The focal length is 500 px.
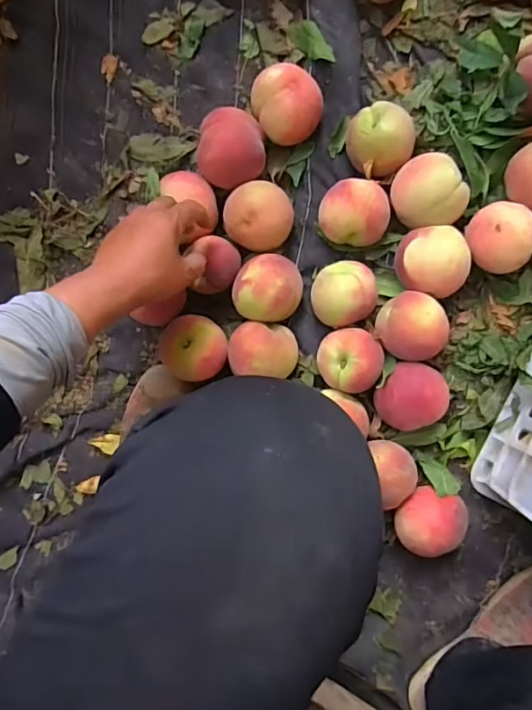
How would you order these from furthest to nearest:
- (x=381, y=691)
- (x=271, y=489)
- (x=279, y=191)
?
(x=381, y=691) → (x=279, y=191) → (x=271, y=489)

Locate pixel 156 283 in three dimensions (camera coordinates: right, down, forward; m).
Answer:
(-0.091, -0.059, 0.416)

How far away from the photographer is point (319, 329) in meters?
0.566

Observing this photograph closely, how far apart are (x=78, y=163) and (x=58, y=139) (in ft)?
0.126

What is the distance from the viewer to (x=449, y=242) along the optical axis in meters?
0.511

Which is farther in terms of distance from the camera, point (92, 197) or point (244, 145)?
point (92, 197)

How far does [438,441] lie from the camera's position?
1.892 ft

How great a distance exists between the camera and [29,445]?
2.016 feet

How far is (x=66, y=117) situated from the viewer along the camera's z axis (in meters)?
0.592

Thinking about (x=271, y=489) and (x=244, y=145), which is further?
(x=244, y=145)

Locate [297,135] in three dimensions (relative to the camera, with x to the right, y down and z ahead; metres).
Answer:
(0.033, -0.232, 0.530)

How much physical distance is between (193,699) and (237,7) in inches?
25.58

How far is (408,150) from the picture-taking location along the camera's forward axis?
53.3 cm

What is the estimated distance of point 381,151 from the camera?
52.5cm

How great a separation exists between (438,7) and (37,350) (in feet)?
1.847

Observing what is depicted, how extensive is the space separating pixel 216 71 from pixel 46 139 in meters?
0.216

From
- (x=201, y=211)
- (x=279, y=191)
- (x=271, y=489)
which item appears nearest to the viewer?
(x=271, y=489)

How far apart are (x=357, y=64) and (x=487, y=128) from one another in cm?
16.0

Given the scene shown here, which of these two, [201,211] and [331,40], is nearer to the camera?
[201,211]

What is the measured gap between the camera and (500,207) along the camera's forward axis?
1.637 ft

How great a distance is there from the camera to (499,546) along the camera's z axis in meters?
0.592

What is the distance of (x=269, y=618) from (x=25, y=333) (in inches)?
9.41

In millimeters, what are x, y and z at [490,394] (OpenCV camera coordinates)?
(254, 45, 568)
